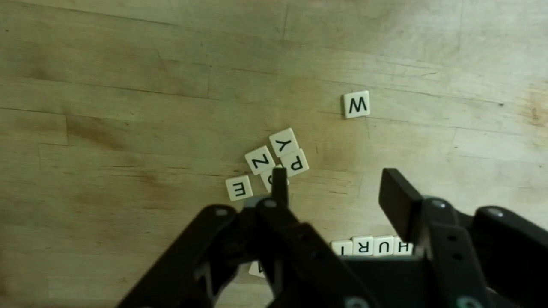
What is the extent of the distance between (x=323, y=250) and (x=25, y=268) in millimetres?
286

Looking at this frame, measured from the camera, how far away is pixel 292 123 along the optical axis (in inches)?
9.48

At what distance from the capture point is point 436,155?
0.856ft

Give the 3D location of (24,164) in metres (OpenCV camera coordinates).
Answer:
(-0.186, 0.006, 0.233)

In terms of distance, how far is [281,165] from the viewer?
24.8 cm

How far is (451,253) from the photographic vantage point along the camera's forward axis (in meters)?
0.09

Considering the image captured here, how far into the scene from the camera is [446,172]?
10.50 inches

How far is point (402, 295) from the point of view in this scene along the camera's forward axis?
0.267ft

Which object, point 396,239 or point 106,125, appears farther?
point 396,239

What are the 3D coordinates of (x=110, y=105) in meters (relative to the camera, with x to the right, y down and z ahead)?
(-0.119, -0.036, 0.225)

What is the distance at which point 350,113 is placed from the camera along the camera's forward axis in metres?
0.24

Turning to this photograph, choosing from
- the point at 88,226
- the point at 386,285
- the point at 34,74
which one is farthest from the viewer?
the point at 88,226

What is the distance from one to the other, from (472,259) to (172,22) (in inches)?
8.35

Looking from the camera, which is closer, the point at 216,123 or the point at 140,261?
the point at 216,123

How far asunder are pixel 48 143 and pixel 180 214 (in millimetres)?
108

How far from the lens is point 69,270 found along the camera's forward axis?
0.26m

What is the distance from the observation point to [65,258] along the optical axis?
26.0cm

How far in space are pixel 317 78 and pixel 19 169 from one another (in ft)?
0.76

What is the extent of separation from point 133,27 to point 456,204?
0.29 metres

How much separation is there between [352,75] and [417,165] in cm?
9.6

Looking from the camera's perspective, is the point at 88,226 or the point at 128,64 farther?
the point at 88,226

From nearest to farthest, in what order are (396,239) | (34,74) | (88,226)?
(34,74) → (88,226) → (396,239)

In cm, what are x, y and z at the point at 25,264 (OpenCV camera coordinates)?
(-20.6, 9.0, 25.9)
